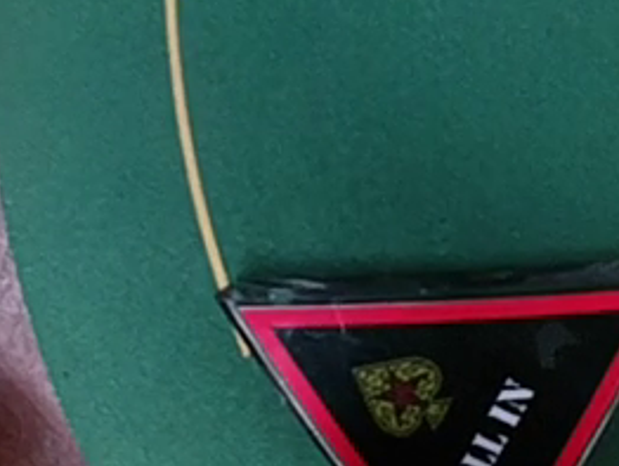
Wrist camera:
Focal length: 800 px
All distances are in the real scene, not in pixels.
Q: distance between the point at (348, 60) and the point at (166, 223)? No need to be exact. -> 0.04m
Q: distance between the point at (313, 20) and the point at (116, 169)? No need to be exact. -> 0.04m
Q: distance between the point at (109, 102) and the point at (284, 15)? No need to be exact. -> 0.03m
